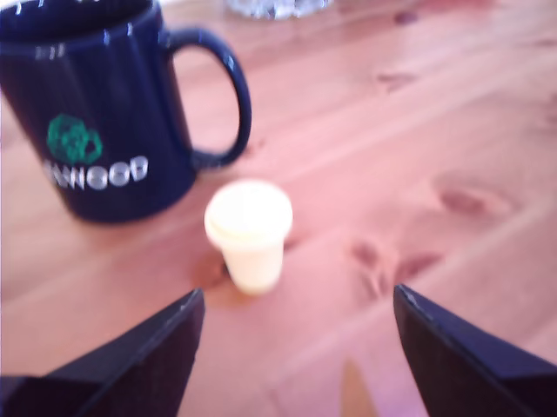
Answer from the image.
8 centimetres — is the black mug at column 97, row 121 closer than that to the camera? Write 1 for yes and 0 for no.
0

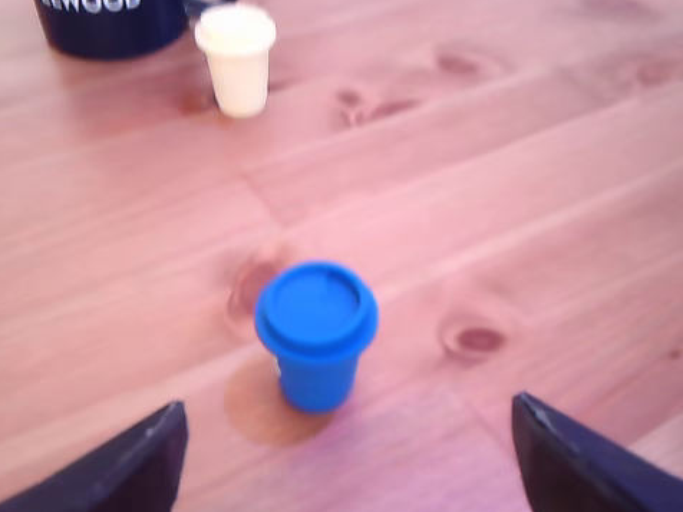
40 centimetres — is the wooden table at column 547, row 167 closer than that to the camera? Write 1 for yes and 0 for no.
1

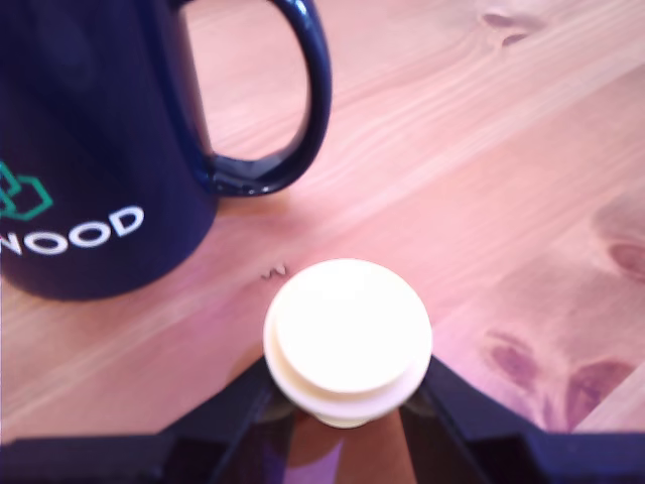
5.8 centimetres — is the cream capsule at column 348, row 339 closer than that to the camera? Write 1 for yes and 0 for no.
0

